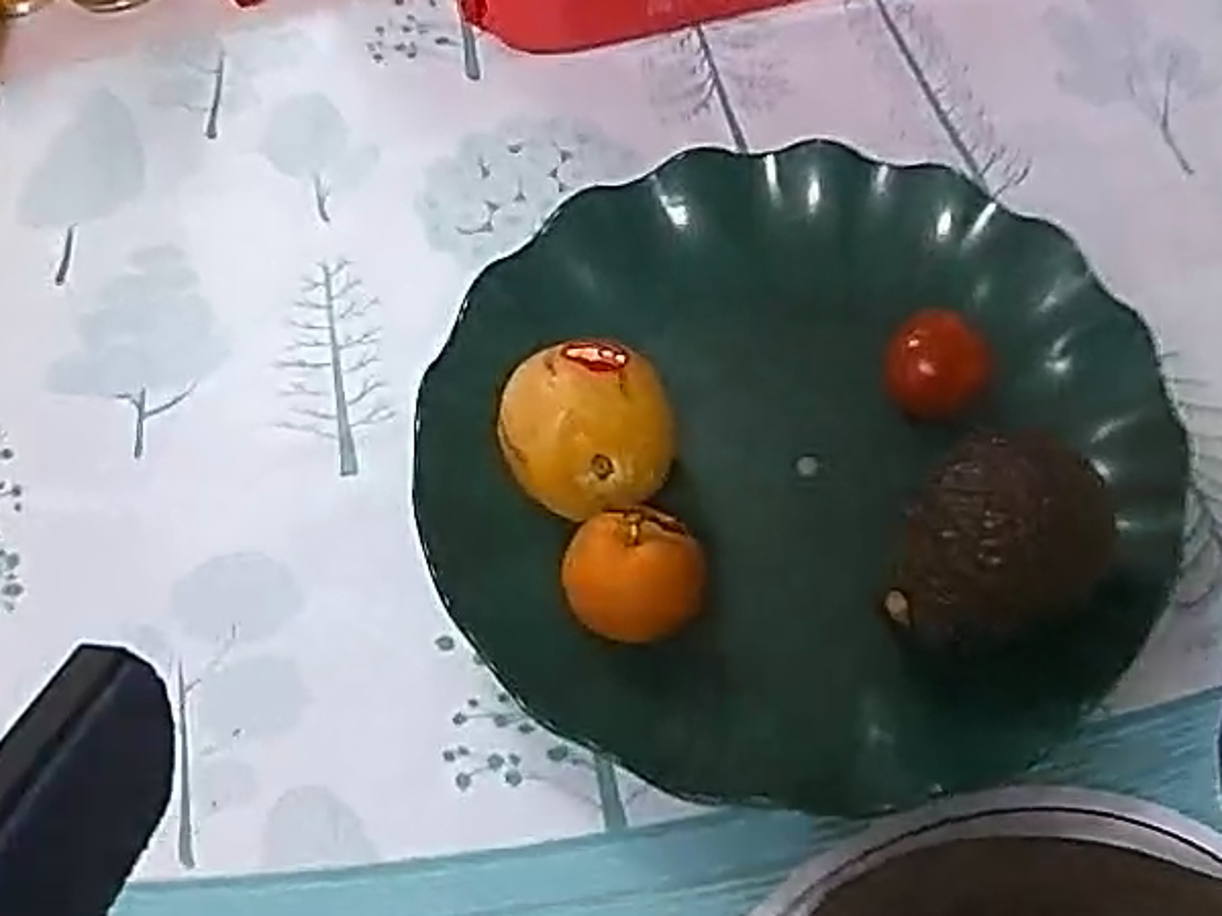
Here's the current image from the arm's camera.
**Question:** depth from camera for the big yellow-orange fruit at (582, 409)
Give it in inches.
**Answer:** 14.0

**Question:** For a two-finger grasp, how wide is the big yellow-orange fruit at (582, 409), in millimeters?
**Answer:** 51

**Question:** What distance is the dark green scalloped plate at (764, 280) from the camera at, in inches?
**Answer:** 17.4

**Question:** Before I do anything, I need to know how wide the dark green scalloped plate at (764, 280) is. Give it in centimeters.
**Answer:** 24.1

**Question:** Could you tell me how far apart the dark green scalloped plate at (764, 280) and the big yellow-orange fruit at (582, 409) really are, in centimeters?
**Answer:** 11.0

